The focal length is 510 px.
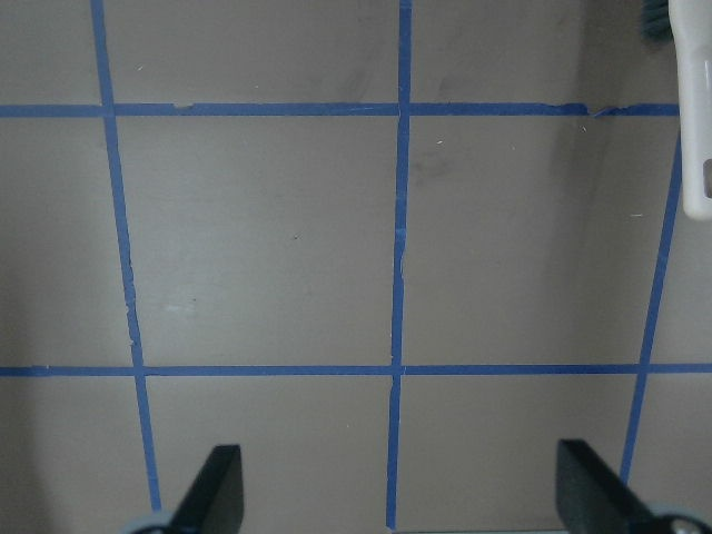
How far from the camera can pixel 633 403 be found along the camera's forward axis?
509 millimetres

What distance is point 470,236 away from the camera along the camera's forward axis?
1.511 feet

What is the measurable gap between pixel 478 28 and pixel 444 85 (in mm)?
50

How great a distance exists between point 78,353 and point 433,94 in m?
0.403

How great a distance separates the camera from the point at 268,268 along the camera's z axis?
1.530 feet

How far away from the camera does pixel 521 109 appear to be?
0.431 m

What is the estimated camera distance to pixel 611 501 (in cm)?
11.5

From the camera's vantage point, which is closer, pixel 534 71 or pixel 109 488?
pixel 534 71

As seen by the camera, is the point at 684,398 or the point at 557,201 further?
the point at 684,398

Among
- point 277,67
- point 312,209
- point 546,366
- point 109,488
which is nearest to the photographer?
point 277,67

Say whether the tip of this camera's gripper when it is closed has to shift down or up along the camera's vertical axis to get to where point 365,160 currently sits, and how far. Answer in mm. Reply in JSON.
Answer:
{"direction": "up", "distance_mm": 148}

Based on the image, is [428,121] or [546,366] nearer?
[428,121]

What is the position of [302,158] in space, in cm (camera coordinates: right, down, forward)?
(-5.2, -9.0, 44.0)

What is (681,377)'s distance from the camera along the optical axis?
19.76 inches

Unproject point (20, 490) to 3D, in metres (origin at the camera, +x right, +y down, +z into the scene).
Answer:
(-0.357, 0.237, 0.533)

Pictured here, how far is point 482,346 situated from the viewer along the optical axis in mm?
490

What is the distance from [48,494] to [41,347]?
0.562 feet

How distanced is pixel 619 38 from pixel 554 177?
0.120 m

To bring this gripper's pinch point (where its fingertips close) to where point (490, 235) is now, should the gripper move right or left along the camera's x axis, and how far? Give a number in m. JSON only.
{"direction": "right", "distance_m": 0.103}

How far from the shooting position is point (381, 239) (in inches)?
18.12

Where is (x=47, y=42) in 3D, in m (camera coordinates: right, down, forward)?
(-0.254, -0.178, 0.411)

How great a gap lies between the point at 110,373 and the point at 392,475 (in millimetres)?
297

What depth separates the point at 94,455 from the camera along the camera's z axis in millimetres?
521

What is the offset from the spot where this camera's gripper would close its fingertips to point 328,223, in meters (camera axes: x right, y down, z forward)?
(-0.041, -0.096, 0.296)

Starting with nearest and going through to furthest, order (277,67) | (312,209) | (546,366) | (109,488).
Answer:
(277,67), (312,209), (546,366), (109,488)

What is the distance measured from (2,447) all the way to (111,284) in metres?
0.222

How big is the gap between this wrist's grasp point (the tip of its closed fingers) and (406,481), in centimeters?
40.9
